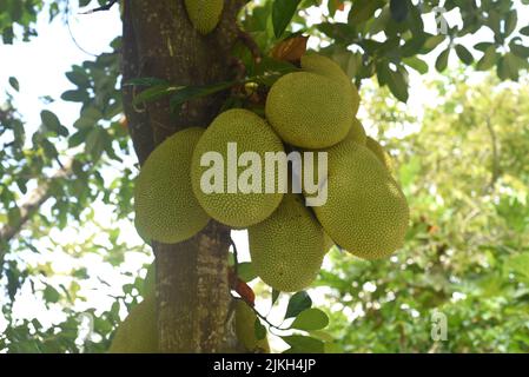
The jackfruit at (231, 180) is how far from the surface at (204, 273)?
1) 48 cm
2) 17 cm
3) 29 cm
3
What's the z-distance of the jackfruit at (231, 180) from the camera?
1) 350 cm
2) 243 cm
2
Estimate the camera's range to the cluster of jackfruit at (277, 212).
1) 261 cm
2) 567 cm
1
